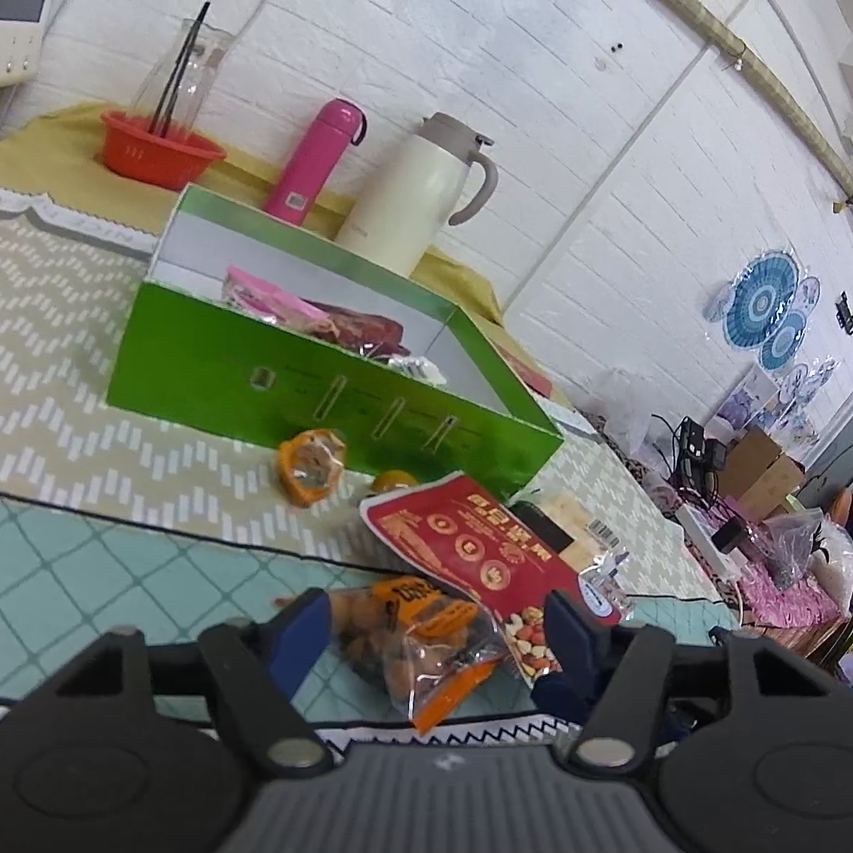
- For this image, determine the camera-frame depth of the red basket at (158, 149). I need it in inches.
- 17.5in
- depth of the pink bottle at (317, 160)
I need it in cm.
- 61.9cm
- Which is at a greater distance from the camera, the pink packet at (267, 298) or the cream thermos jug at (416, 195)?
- the cream thermos jug
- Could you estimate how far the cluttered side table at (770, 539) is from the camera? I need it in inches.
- 51.4in
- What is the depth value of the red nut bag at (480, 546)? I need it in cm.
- 25.2cm
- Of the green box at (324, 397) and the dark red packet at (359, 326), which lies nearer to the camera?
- the green box
